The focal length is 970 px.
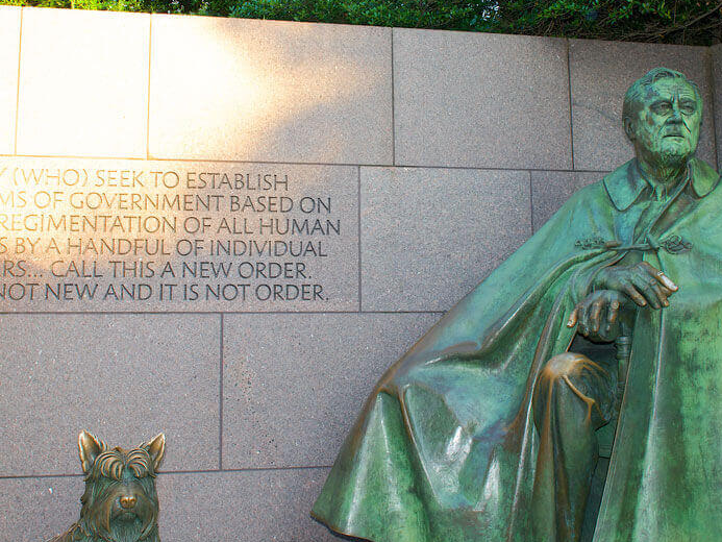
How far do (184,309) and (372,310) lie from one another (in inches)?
44.3

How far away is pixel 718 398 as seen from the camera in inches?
157

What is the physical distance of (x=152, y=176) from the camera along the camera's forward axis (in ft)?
18.5

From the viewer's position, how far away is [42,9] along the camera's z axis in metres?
5.57

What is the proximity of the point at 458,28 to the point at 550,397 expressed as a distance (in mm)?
5715

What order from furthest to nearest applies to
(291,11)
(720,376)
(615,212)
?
(291,11)
(615,212)
(720,376)

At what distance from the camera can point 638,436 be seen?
4093 millimetres

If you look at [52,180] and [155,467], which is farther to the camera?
[52,180]

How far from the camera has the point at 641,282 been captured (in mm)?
4124

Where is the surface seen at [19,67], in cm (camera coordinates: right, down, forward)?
(-200, -119, 553)

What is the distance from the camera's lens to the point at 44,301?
17.8ft

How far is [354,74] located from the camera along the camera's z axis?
6.05m

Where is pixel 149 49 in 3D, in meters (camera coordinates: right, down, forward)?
(-1.27, -1.33, 5.71)

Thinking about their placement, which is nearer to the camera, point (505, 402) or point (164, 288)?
point (505, 402)

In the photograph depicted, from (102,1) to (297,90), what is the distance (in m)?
6.65

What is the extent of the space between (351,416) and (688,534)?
223cm

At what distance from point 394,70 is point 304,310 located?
1643 millimetres

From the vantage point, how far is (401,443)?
456 centimetres

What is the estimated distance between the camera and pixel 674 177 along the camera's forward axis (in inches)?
183

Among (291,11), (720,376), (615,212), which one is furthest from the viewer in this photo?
(291,11)

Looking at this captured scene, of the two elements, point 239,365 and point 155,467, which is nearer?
point 155,467

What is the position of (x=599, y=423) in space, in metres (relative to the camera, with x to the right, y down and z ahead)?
(1.03, 0.66, 4.27)

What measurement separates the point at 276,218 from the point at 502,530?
2.36 metres
